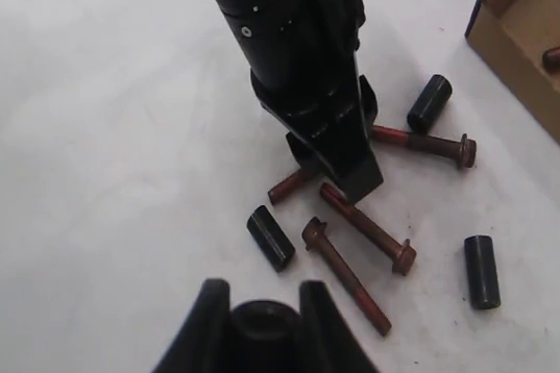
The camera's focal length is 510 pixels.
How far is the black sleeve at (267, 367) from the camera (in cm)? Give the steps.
True span ≈ 1.3 cm
Edges: (232, 366), (300, 368)
Apparent span = √((300 − 232)² + (368 − 366)²) = 68 px
Distance = focal length × true span / apparent span = 510 × 1.3 / 68 = 9.8 cm
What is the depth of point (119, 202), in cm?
34.1
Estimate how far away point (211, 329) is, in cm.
9.6
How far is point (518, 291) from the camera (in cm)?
28.9
